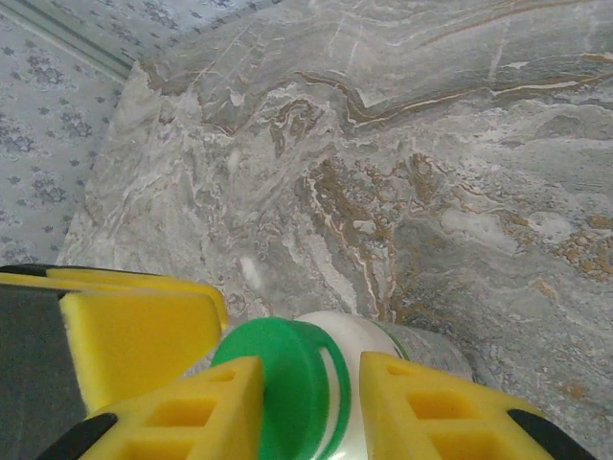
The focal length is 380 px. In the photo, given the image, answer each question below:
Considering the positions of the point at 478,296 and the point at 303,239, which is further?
the point at 303,239

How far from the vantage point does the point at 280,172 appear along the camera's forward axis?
0.285 m

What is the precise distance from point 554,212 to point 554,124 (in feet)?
0.140

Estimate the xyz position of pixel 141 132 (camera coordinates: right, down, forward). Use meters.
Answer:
(-0.219, -0.128, 0.489)

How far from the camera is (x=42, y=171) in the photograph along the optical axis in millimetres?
587

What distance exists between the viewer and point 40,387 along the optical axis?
0.081m

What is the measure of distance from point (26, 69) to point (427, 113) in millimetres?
621

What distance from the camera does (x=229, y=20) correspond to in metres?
0.431

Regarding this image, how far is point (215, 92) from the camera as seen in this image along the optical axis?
39.0 cm

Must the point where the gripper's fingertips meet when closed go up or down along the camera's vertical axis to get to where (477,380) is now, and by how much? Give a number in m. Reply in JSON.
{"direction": "down", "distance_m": 0.030}

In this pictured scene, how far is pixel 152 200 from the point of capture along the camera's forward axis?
0.410 m

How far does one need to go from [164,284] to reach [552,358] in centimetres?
15.1

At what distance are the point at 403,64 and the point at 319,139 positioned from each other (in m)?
0.073

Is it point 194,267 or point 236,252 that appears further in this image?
point 194,267

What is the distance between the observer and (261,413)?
0.090m

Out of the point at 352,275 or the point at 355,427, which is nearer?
the point at 355,427

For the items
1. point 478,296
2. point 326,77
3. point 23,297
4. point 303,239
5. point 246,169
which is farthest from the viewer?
point 246,169

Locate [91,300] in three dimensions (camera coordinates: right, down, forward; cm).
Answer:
(-4.9, 1.6, 8.5)

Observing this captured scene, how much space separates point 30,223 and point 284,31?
0.513m

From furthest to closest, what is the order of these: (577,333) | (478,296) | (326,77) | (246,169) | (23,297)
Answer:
(246,169) > (326,77) > (478,296) > (577,333) > (23,297)

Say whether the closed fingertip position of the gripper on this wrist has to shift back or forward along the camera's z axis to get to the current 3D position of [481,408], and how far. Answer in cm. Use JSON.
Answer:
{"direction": "back", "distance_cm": 3.0}

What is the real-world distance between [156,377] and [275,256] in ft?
0.564

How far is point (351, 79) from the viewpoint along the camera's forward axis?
265 mm

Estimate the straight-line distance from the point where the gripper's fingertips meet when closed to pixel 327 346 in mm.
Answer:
8

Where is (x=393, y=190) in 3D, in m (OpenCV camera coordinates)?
(0.049, -0.023, 0.216)

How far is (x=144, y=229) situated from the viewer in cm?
40.4

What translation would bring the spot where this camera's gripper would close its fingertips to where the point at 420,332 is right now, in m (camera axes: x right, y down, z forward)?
(0.045, 0.006, 0.059)
